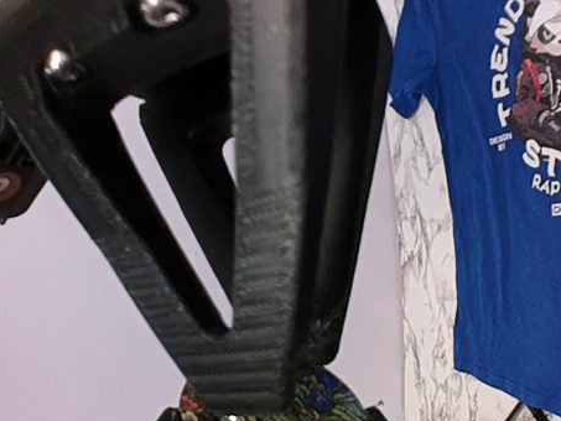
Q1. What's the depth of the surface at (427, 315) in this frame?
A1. About 63.8 centimetres

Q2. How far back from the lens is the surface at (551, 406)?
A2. About 36.6 centimetres

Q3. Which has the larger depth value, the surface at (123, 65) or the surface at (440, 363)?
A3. The surface at (440, 363)

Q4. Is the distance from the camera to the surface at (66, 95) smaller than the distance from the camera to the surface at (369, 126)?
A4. Yes

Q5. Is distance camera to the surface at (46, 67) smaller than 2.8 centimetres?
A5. No

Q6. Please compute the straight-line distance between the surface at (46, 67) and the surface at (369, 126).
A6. About 6.3 centimetres

